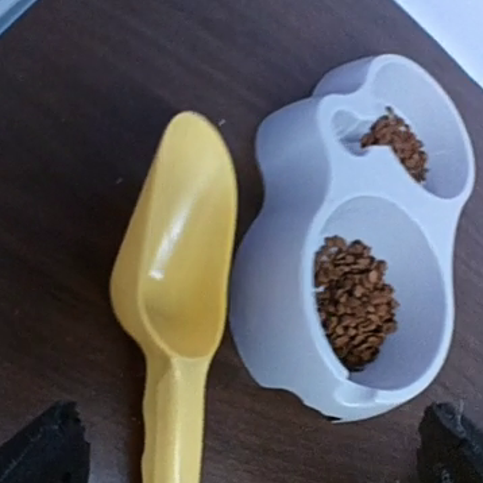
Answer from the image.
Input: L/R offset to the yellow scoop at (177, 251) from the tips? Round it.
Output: 4 centimetres to the left
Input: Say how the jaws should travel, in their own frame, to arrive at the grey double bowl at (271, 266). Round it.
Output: 1 centimetre to the right; 5 centimetres down; 15 centimetres forward
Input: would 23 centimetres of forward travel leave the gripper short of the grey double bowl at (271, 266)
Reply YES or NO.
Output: NO
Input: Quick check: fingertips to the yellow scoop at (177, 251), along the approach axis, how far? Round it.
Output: 12 centimetres
